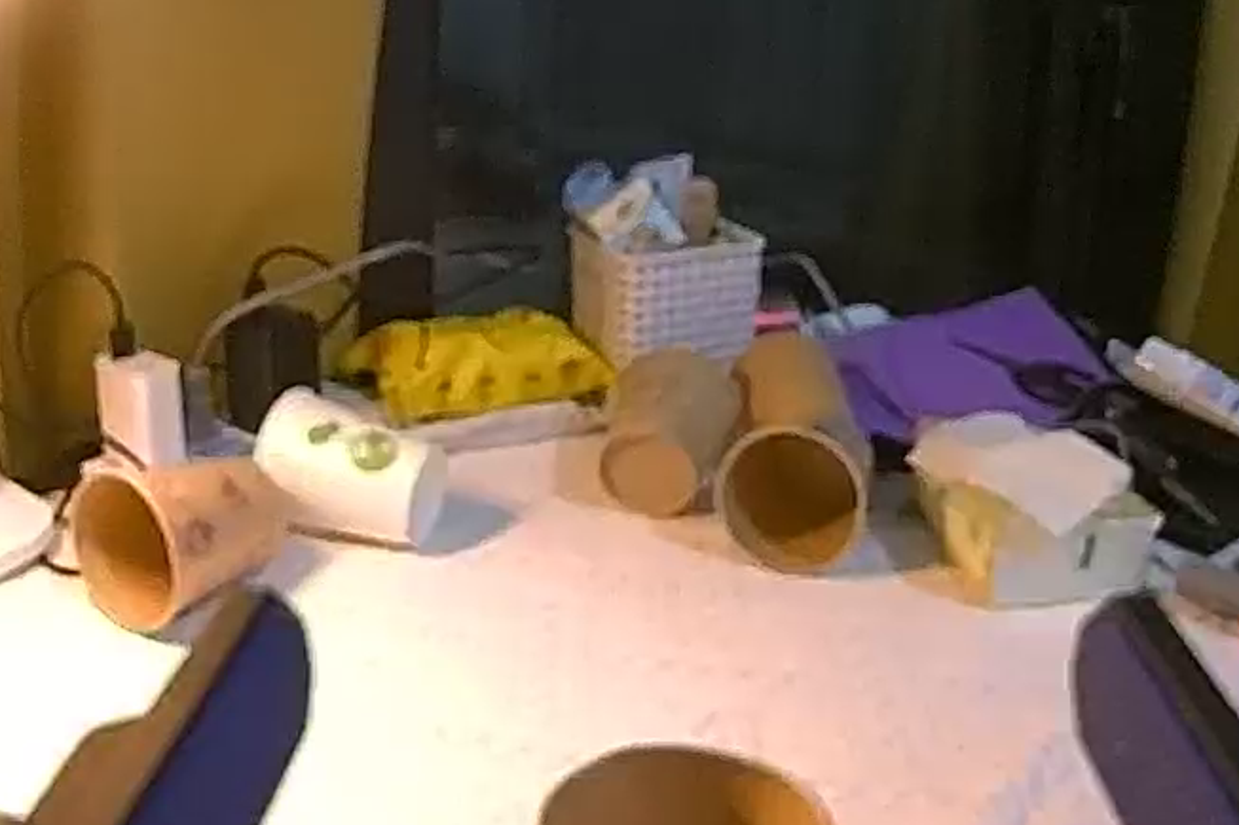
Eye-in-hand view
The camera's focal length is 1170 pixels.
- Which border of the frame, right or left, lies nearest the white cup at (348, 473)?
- left
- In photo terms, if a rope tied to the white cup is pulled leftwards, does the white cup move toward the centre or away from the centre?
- away from the centre
